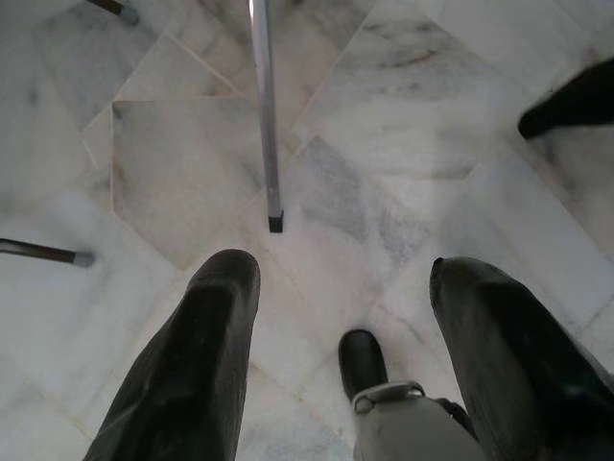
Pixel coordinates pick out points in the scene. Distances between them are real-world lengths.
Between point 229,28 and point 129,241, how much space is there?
44.2 cm

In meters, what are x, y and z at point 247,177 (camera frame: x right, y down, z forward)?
(-0.110, -0.100, 0.690)

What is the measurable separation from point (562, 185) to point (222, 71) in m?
0.652

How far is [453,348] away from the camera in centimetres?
9.0

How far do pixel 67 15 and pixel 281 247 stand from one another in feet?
2.090

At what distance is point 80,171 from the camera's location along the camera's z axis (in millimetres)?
703

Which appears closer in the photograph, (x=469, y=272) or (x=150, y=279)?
(x=469, y=272)

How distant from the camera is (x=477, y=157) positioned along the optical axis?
2.267 ft

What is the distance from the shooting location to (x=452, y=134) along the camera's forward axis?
0.698 m

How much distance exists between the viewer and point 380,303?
0.651 m

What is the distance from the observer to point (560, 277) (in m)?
0.659

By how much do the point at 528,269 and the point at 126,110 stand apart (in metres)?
0.773

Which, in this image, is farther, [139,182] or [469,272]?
[139,182]

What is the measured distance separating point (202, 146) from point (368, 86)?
0.324m

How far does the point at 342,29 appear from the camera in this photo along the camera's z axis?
2.410 feet

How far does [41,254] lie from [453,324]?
70.4 centimetres

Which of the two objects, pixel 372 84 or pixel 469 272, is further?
pixel 372 84

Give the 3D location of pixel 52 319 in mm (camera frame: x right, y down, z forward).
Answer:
(-441, 147, 662)

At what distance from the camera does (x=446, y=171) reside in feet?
2.254

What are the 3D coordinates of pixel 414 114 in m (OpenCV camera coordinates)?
(0.191, -0.216, 0.705)

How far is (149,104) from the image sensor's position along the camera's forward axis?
0.718m
